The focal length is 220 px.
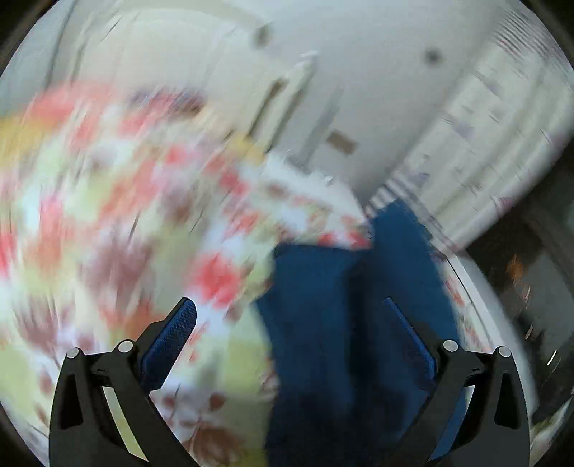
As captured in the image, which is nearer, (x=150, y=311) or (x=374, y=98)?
(x=150, y=311)

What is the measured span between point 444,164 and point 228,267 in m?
1.09

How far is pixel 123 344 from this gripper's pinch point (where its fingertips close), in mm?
95

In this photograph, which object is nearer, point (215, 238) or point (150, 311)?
point (150, 311)

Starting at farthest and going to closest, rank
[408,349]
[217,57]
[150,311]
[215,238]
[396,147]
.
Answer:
1. [396,147]
2. [217,57]
3. [215,238]
4. [150,311]
5. [408,349]

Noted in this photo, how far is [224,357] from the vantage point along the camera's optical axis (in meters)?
0.18

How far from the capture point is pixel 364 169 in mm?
1243

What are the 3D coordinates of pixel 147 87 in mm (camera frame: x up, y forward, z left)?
(675, 674, 639)

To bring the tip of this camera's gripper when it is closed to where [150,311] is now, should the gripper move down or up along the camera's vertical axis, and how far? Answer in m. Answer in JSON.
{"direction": "down", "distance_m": 0.035}

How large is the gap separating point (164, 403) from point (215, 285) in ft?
0.47

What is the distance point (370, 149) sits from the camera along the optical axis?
1.16 meters

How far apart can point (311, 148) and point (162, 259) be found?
1.12m

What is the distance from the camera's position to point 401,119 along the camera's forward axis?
102.2 centimetres

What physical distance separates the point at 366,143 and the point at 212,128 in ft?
2.75

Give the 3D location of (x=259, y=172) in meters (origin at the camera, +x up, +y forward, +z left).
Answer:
(0.149, 0.492, 0.066)

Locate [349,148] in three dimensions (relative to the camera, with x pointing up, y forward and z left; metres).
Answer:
(0.508, 1.164, -0.350)

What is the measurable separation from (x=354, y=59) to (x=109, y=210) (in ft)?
4.00

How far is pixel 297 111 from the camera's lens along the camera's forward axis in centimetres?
103.7

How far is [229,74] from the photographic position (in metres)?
0.86

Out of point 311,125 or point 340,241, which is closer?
point 340,241

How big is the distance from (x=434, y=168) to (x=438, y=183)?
78 mm

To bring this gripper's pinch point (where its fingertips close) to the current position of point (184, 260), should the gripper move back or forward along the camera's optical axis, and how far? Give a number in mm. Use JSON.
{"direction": "forward", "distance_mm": 103}

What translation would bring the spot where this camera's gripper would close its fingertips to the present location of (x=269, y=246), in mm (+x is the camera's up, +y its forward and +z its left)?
(20, 198, 29)

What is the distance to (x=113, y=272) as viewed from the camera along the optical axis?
151 mm

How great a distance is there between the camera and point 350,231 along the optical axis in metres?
0.50

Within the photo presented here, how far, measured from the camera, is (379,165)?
122.2 cm

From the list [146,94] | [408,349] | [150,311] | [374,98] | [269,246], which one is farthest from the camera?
[374,98]
